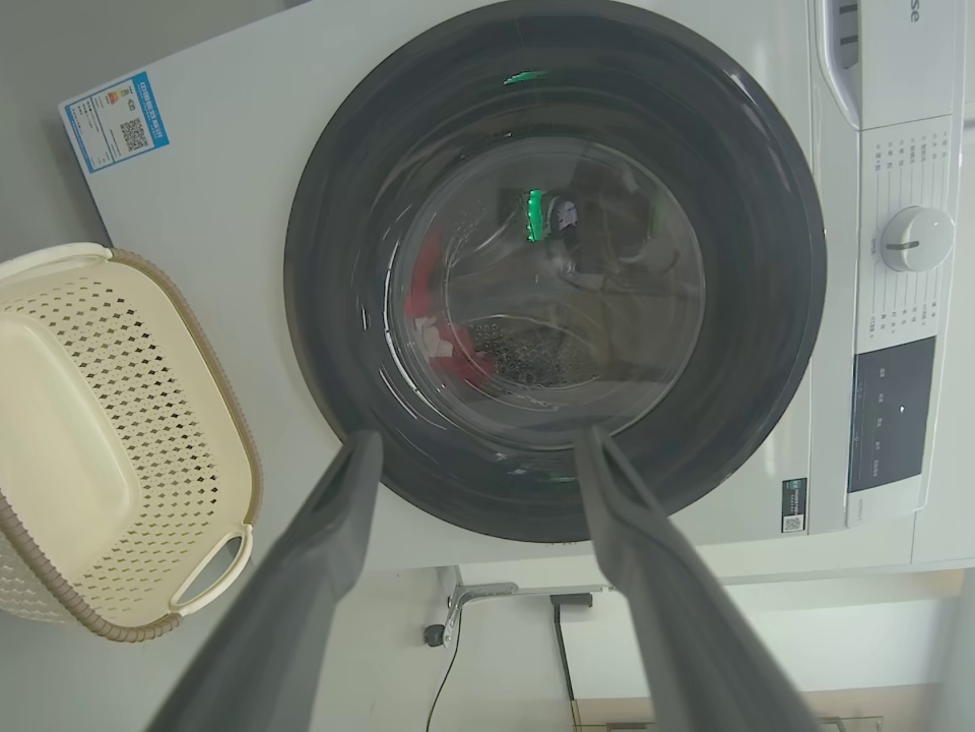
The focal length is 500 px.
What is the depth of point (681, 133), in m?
0.384
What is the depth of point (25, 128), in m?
0.450
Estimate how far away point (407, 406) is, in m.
0.466
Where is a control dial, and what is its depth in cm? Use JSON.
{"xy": [921, 227], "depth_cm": 37.0}
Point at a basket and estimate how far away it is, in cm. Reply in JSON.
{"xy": [46, 418], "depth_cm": 42.2}
